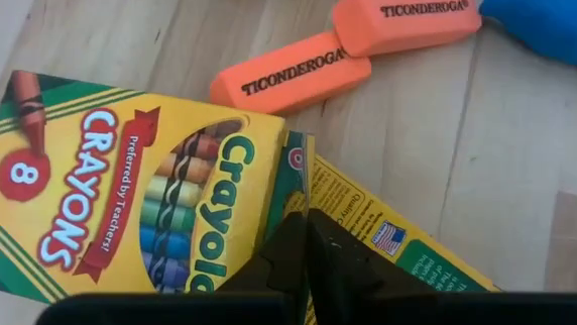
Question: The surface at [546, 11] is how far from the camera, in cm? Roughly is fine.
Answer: 12 cm

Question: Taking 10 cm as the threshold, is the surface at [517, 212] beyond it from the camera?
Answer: yes

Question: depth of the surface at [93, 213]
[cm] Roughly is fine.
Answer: 9 cm

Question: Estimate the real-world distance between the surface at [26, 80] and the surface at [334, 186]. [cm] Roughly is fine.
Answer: 11 cm

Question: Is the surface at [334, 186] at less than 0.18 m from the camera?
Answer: yes

